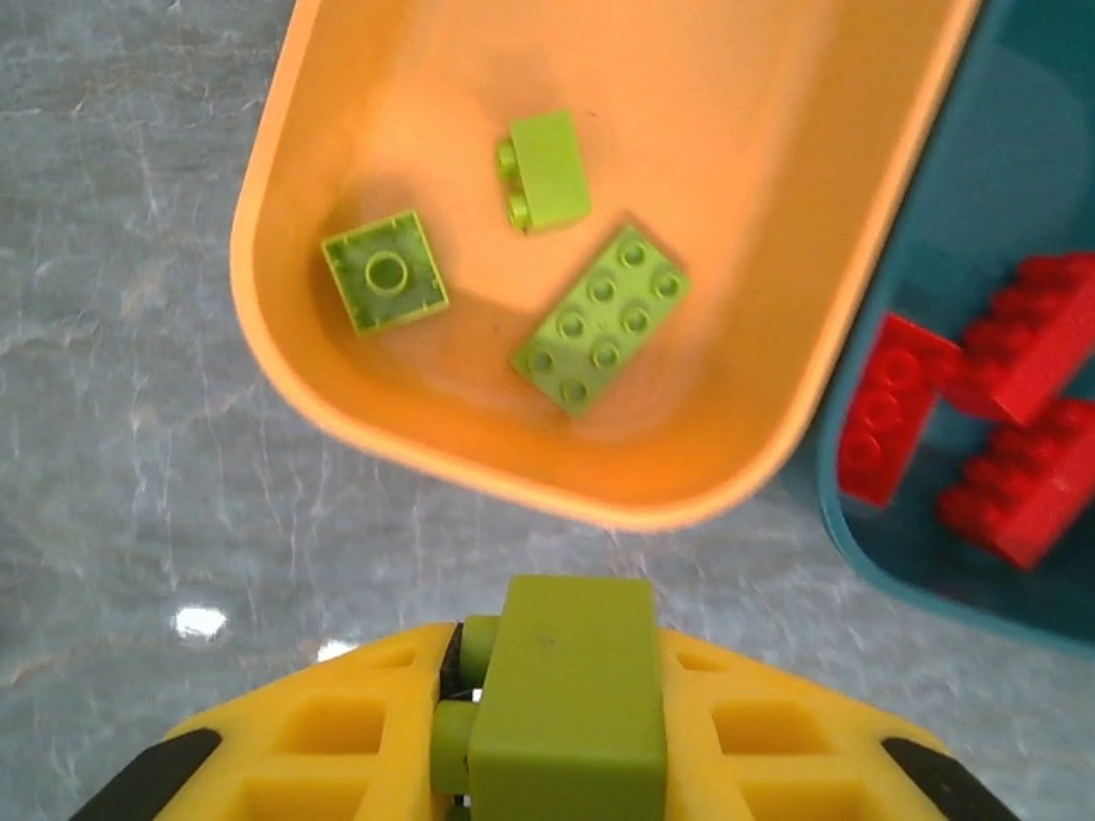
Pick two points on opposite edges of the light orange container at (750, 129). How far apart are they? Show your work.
Real size ≈ 17.3 cm
Opposite edges: (231, 264), (873, 264)
Size in the image = 873 - 231 = 642 px
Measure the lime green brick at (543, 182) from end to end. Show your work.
Real size ≈ 3.2 cm
Opposite edges: (530, 119), (553, 224)
Size in the image = √((553 - 530)² + (224 - 119)²) = 107 px
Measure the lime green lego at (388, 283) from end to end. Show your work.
Real size ≈ 3.3 cm
Opposite edges: (368, 224), (403, 323)
Size in the image = √((403 - 368)² + (323 - 224)²) = 105 px
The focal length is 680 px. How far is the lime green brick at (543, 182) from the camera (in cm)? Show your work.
Distance = focal length · real size / size in the image = 680 · 3.2 / 107 = 20.3 cm
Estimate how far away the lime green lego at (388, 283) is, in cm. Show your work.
Distance = focal length · real size / size in the image = 680 · 3.3 / 105 = 21.4 cm
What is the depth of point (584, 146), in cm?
23.4
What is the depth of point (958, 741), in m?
0.29
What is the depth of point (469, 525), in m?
0.25
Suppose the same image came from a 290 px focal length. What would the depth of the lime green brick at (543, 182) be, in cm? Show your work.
Distance = focal length · real size / size in the image = 290 · 3.2 / 107 = 8.7 cm
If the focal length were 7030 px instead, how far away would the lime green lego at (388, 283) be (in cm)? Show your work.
Distance = focal length · real size / size in the image = 7030 · 3.3 / 105 = 220.9 cm
